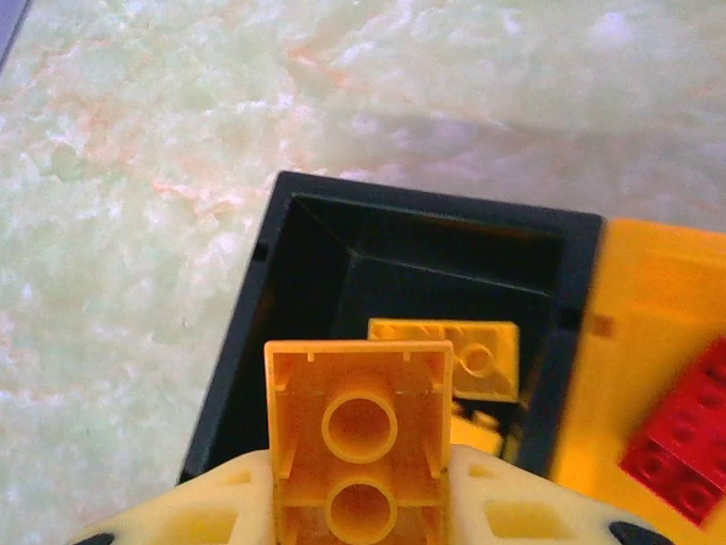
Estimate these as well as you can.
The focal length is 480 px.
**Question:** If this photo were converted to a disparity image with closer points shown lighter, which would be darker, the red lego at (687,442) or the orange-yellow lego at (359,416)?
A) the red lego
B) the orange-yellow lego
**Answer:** A) the red lego

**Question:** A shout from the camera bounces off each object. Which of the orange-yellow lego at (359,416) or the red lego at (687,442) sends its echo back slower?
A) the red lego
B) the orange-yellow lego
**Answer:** A) the red lego

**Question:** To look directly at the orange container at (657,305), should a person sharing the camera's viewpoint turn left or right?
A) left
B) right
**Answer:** B) right

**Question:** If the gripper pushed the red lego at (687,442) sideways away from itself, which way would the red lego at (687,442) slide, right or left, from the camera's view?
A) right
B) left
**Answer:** A) right

